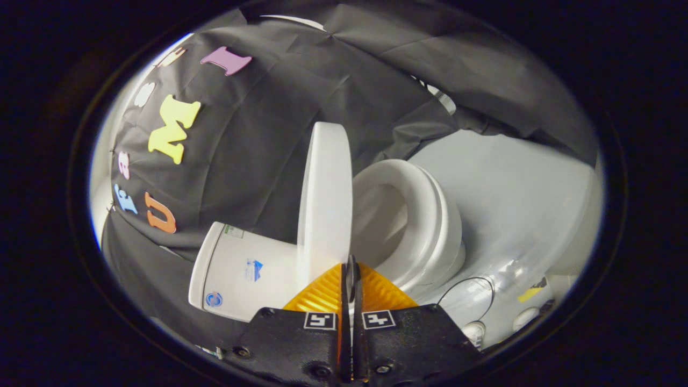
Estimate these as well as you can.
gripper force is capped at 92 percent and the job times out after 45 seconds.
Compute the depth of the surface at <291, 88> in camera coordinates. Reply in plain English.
The surface at <291, 88> sits 27.1 inches from the camera.
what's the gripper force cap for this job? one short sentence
the gripper force is capped at 92 percent.
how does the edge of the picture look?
it's black all around, with a round fisheye-style view in the middle.
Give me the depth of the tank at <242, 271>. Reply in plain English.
In this image, the depth of the tank at <242, 271> is roughly 14.7 inches.
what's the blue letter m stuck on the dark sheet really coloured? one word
yellow
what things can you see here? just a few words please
toilet, foam-like letters, dark sheet, gripper
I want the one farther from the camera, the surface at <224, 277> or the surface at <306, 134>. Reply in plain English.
Seen from the camera, of the surface at <224, 277> and the surface at <306, 134> the further one is the surface at <306, 134>.
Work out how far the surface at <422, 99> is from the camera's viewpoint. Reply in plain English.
The image puts the surface at <422, 99> at a depth of 28.5 inches.
